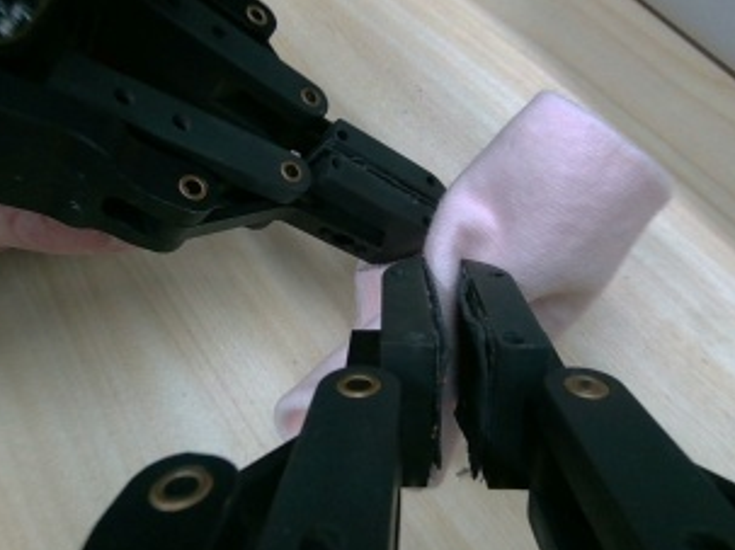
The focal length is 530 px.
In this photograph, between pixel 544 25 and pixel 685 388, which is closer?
pixel 685 388

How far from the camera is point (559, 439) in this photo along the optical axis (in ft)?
0.198

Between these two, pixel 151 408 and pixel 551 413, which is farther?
pixel 151 408

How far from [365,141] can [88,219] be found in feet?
0.199

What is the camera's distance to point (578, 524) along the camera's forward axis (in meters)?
0.059

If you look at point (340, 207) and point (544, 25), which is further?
point (544, 25)

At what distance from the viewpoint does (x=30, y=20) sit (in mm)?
85

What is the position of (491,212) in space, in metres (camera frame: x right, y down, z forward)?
(0.022, -0.011, 0.093)

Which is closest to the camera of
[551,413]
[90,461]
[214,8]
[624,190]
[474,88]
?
[551,413]

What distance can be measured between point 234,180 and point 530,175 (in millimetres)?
57

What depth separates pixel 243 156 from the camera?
0.346ft

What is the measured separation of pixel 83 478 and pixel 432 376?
0.418 ft

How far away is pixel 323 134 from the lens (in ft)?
0.407

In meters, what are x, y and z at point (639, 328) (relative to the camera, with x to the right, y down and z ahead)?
(0.075, 0.015, 0.141)

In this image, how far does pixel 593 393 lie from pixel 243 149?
0.257 ft

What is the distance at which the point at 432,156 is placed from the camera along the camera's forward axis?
0.556ft

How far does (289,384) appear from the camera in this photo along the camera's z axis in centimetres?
15.2

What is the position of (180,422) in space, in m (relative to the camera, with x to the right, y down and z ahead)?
(-0.053, 0.042, 0.154)

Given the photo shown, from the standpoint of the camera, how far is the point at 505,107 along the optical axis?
17.1 cm

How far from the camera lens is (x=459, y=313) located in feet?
0.292

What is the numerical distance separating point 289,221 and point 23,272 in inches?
4.37

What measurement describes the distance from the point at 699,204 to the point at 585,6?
82mm

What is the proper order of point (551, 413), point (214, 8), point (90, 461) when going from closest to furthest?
point (551, 413) < point (214, 8) < point (90, 461)
